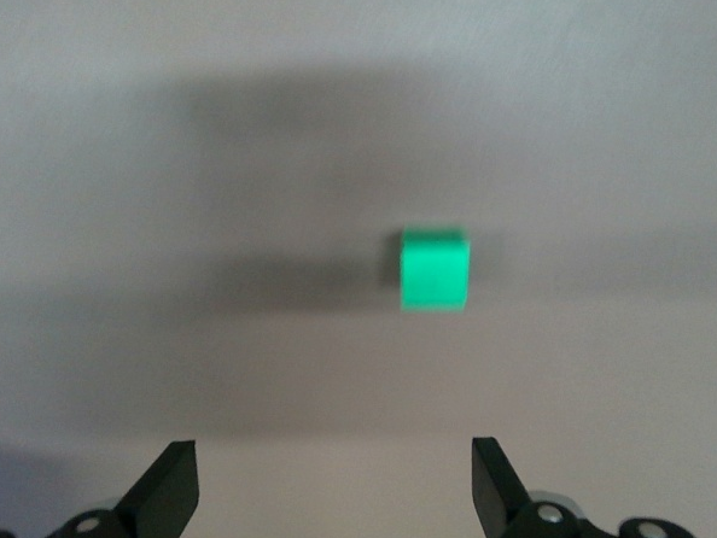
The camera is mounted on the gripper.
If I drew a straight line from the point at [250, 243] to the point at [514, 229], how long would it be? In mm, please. Roughly 157mm in a straight line.
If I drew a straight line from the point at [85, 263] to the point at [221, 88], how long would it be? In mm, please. Roughly 148mm in a straight line.
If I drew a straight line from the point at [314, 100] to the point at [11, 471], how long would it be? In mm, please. Roughly 394mm in a straight line.
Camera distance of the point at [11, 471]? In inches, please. Estimated at 15.2in.
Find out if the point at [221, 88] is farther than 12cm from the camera Yes
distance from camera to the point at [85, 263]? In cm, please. Somewhere near 30.2cm.
